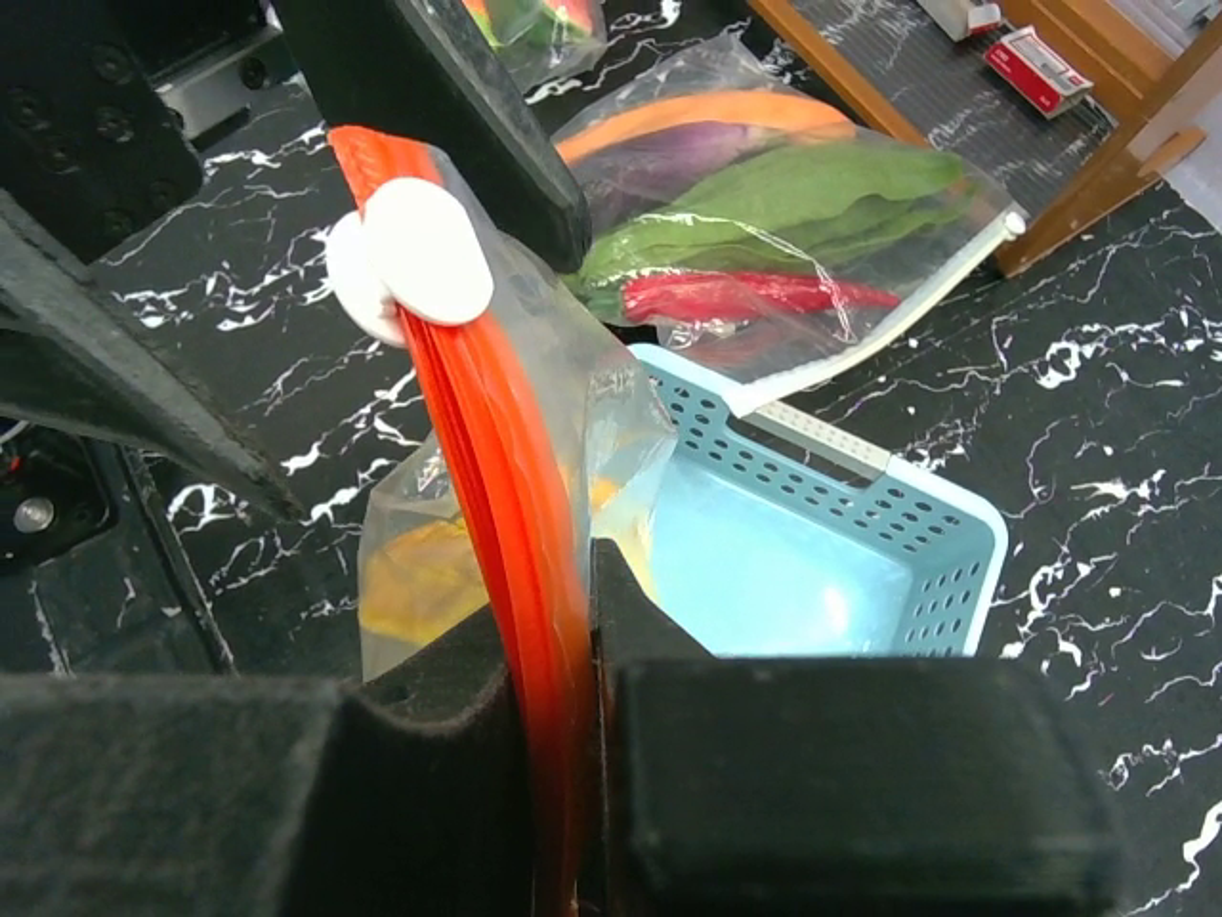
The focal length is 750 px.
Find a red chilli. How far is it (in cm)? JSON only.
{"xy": [745, 295], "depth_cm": 43.1}
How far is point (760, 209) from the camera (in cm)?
44.0
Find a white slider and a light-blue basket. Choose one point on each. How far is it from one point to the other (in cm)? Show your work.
White slider: pixel (411, 258), depth ≈ 7.5 cm
Light-blue basket: pixel (898, 554), depth ≈ 42.2 cm
Gap in the image plane ≈ 19.5 cm
Depth gap = 42.2 - 7.5 = 34.7 cm
Straight-line distance = √(gap in the image plane² + depth gap²) = √(19.5² + 34.7²) = 39.8 cm
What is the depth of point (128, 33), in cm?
13.9
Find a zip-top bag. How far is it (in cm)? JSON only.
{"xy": [556, 373], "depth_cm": 9.5}
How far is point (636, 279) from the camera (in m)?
0.438
